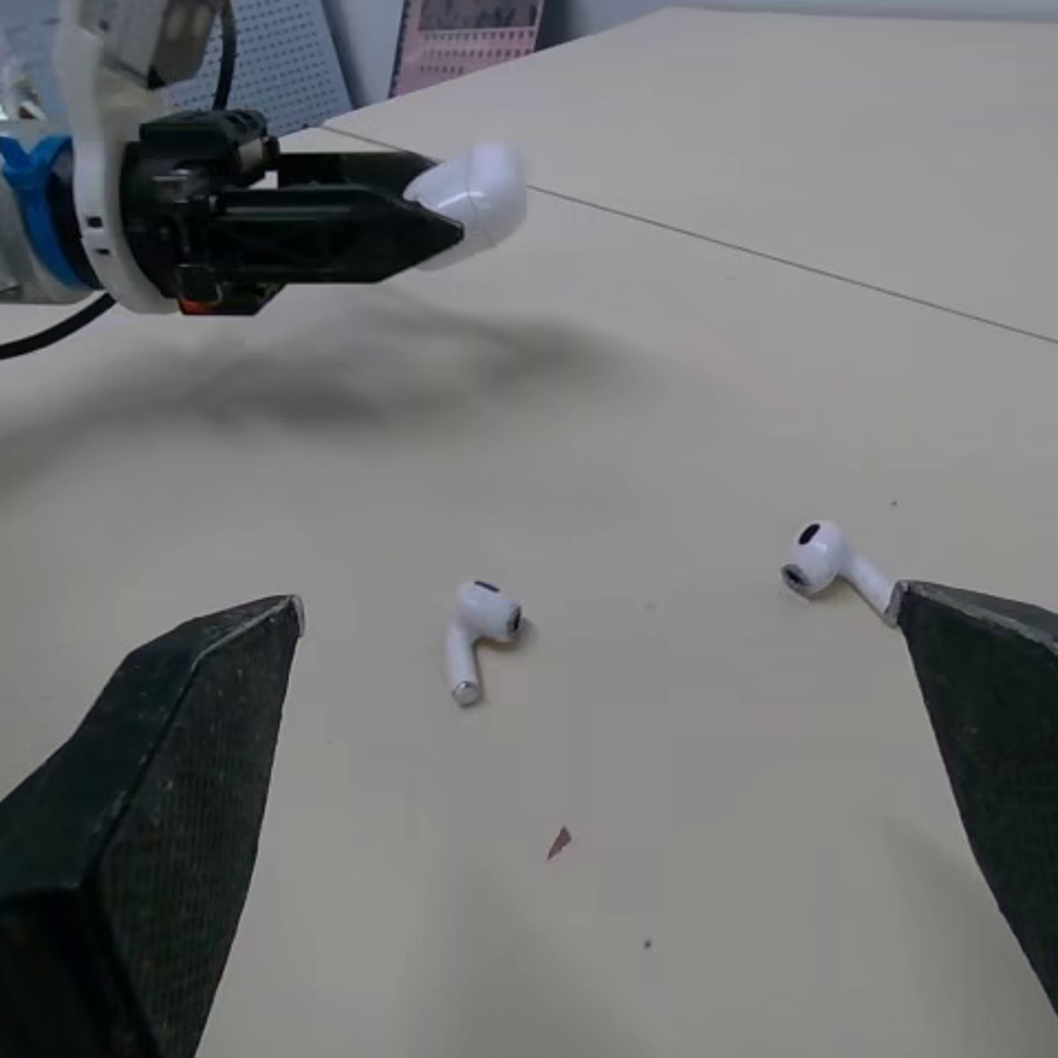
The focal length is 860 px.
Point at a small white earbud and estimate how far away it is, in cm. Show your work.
Position in the image: (474, 188)
Edges: (450, 161), (486, 249)
Size in the image = √((486 - 450)² + (249 - 161)²) = 95 px
Physical size ≈ 3.0 cm
Distance = focal length · physical size / size in the image = 860 · 3.0 / 95 = 27.2 cm
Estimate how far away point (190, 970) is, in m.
0.07
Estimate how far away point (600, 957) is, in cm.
14.2
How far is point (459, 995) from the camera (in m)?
0.14
